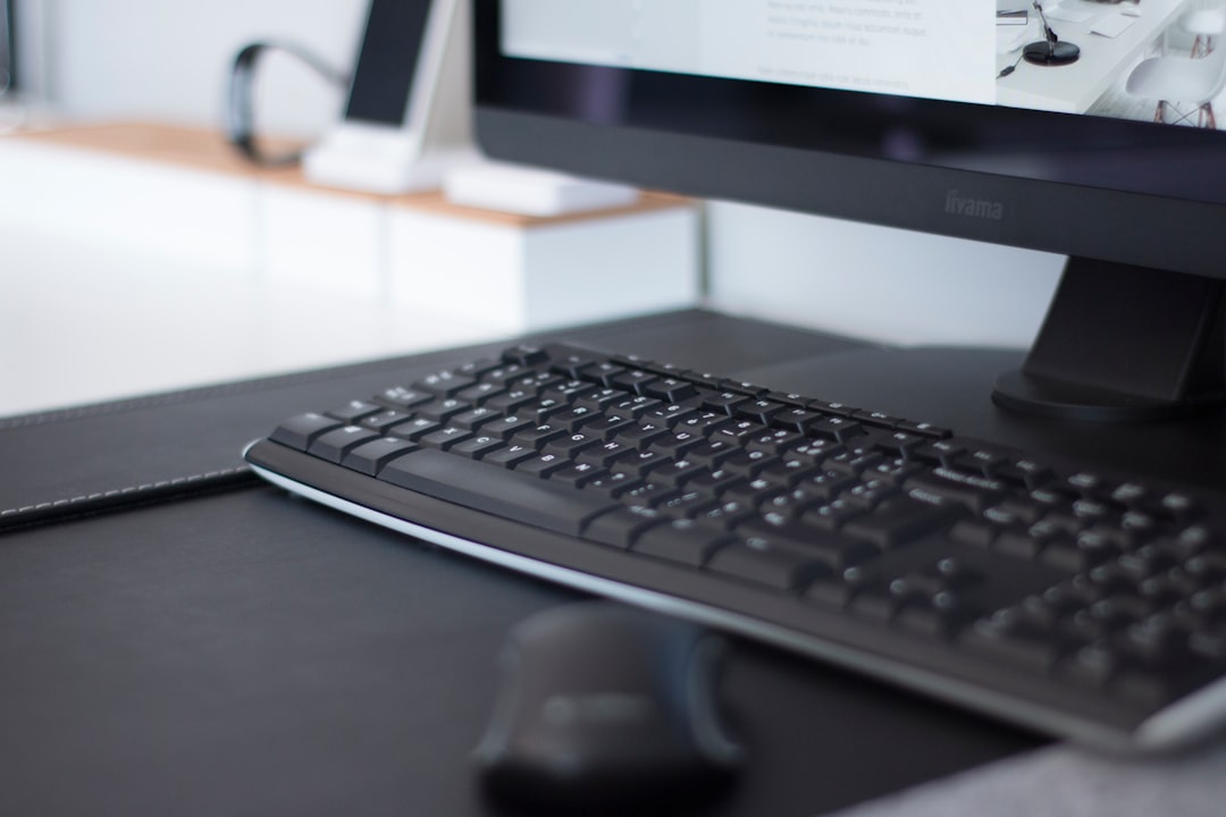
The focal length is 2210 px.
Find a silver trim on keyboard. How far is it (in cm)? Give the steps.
Pixel: (774, 634)
Edge pixels: (251, 465), (1208, 730)
Apparent size = √((1208 - 251)² + (730 - 465)²) = 993 px
Real size ≈ 34.5 cm
Distance = focal length · real size / apparent size = 2210 · 34.5 / 993 = 76.8 cm
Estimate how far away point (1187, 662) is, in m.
0.75
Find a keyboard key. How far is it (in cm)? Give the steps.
Pixel: (494, 490)
Edge pixels: (388, 463), (612, 507)
Apparent size = √((612 - 388)² + (507 - 463)²) = 228 px
Real size ≈ 9.1 cm
Distance = focal length · real size / apparent size = 2210 · 9.1 / 228 = 88.2 cm
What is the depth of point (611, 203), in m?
1.32
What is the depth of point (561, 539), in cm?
85.3
